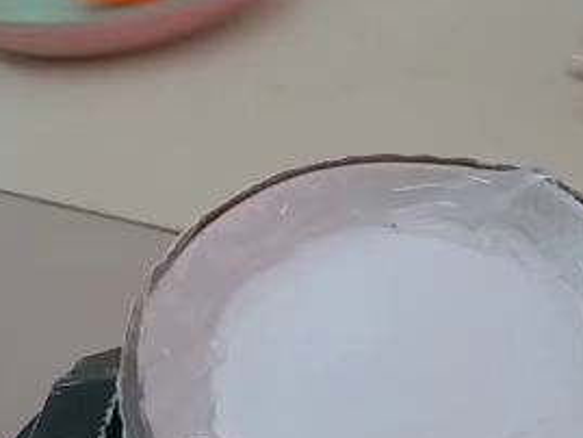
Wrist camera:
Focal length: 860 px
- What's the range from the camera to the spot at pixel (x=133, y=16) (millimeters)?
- about 469 millimeters
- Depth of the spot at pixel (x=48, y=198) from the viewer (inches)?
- about 14.7 inches
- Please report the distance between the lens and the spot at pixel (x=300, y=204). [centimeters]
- about 9.2 centimeters
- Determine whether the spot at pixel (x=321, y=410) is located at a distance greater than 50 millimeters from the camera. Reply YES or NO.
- YES
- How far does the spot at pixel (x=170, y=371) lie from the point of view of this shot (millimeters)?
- about 74 millimeters
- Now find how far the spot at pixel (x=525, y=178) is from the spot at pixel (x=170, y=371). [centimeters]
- about 4.4 centimeters
